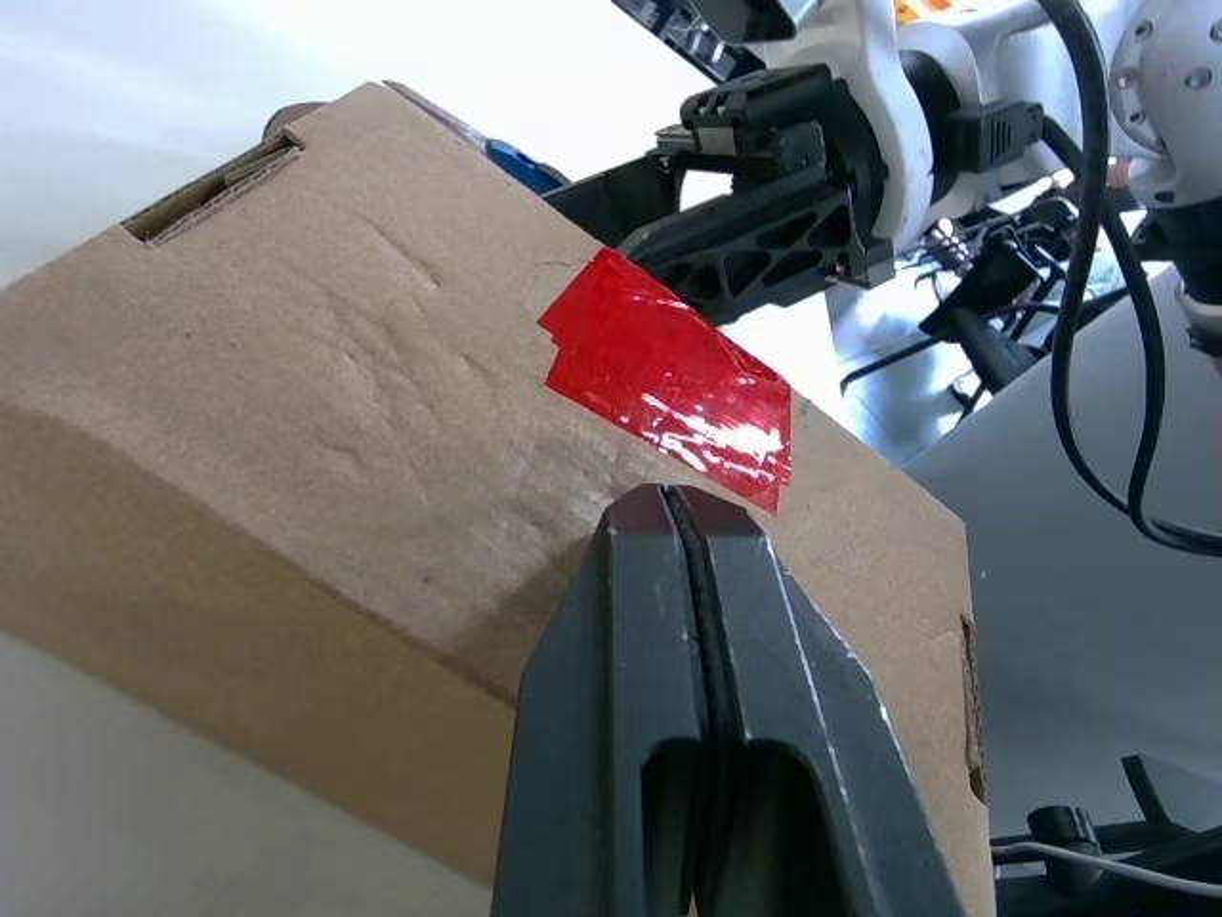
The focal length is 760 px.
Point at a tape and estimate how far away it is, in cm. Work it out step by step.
Pixel: (667, 373)
Edges: (555, 300), (791, 468)
Size in pixels = sqrt((791 - 555)**2 + (468 - 300)**2) = 290 px
Real size ~ 4.9 cm
Depth = focal length * real size / size in pixels = 760 * 4.9 / 290 = 12.8 cm
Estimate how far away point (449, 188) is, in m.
0.124
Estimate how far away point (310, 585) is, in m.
0.081
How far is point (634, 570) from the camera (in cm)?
7.2
